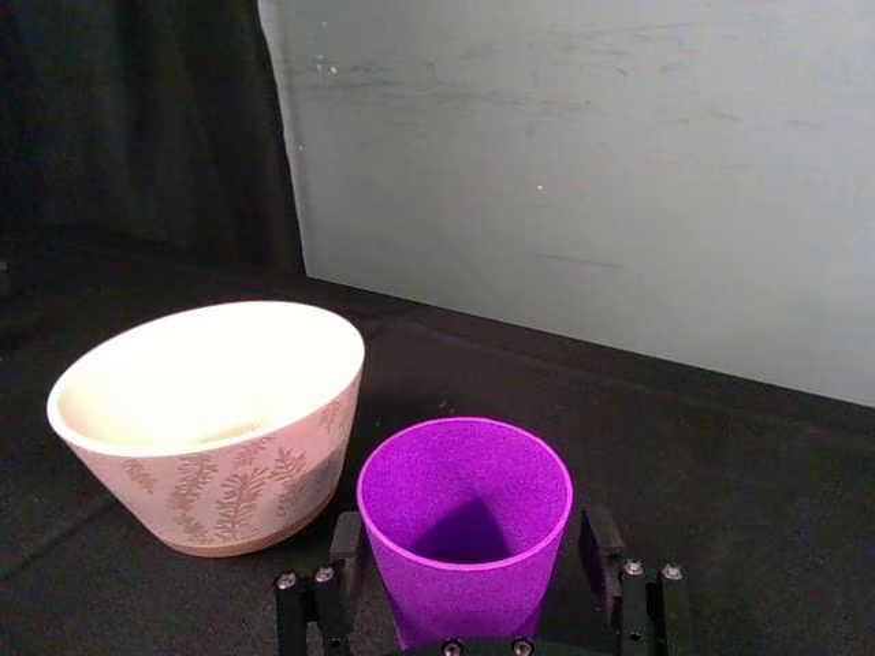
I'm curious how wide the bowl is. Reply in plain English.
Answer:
The width of the bowl is 0.130 meters.
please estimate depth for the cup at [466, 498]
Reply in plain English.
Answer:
The cup at [466, 498] sits 0.167 meters from the camera.
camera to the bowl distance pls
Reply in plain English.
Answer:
Relative to the camera, the bowl sits at a depth of 0.303 meters.
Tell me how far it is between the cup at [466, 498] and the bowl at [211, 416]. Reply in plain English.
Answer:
A straight line from the cup at [466, 498] to the bowl at [211, 416] would be 0.193 meters long.
